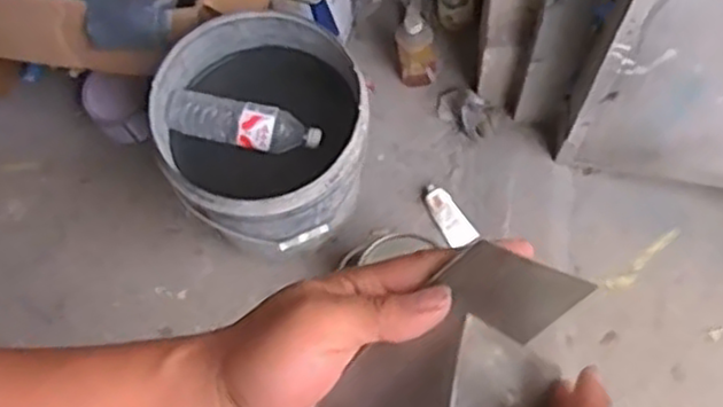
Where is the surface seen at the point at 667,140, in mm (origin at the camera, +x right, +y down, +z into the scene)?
(507, -105, 1310)

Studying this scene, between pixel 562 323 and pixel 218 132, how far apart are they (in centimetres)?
65.0

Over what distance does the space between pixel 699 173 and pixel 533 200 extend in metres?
0.296

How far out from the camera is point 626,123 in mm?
1269

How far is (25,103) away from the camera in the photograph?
1.563 meters

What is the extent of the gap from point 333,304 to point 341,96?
3.820 feet

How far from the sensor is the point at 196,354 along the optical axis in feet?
1.154

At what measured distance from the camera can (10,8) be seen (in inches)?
50.04

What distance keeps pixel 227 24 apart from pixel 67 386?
92.0 cm

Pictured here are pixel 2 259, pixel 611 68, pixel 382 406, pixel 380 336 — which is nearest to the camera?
pixel 380 336

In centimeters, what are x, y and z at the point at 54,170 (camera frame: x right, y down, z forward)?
(-60.0, -6.6, 159.1)

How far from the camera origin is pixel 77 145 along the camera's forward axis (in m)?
1.576

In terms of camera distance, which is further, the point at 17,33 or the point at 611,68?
the point at 17,33

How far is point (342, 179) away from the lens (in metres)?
1.129

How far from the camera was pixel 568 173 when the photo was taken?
149.6 cm

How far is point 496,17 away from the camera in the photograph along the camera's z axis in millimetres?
1281

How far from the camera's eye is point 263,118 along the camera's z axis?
3.903ft

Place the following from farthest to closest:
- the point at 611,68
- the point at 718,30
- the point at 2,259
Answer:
the point at 2,259 → the point at 611,68 → the point at 718,30

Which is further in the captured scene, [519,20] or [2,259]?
[2,259]

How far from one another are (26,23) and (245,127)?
40.5 cm

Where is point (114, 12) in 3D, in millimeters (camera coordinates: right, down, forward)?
(-373, -290, 1218)

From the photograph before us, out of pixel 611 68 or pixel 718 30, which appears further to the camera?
pixel 611 68

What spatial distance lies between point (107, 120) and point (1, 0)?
281 mm
